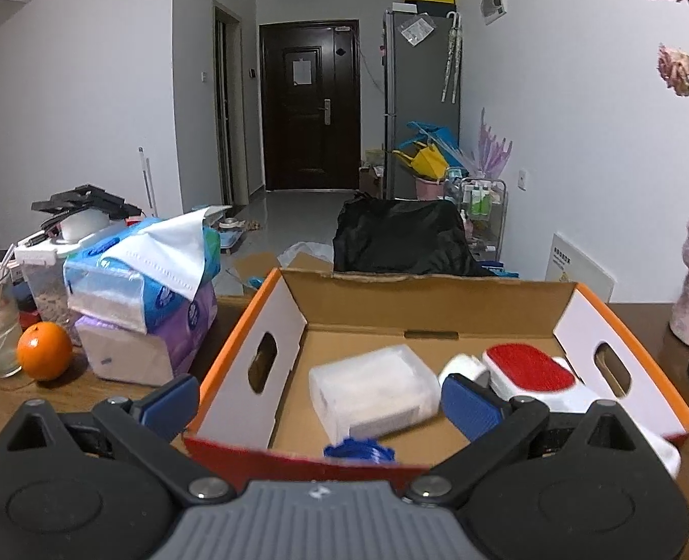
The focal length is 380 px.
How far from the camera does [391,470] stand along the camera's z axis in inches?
6.40

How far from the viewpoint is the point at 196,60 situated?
2353mm

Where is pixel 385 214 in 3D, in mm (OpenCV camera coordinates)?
(152, -240, 1379)

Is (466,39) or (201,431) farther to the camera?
(466,39)

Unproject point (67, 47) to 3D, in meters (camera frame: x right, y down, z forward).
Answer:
(-1.987, -1.729, 1.828)

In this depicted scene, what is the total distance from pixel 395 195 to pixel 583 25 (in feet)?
6.64

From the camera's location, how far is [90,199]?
302 mm

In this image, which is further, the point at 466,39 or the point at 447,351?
the point at 466,39

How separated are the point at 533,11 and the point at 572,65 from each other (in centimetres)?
41.7

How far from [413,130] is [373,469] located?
2.66m

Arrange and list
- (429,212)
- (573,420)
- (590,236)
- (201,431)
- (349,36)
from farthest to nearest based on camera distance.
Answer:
(349,36)
(429,212)
(590,236)
(201,431)
(573,420)

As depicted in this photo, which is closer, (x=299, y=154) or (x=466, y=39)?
(x=466, y=39)

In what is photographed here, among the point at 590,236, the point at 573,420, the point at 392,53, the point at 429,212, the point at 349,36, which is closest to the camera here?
the point at 573,420

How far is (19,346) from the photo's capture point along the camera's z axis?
26.6cm

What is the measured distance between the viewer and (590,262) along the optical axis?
1.01 meters

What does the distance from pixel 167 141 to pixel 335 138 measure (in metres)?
2.37

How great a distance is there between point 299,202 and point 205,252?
3.65 metres

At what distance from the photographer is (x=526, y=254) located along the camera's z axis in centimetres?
153.1

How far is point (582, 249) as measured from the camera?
107.3 cm

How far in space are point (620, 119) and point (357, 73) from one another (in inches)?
143.47

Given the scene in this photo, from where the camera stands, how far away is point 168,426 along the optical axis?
10.5 centimetres

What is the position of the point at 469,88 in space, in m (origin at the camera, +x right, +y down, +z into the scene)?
(0.856, -1.288, 2.242)

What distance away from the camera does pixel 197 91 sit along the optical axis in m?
2.45
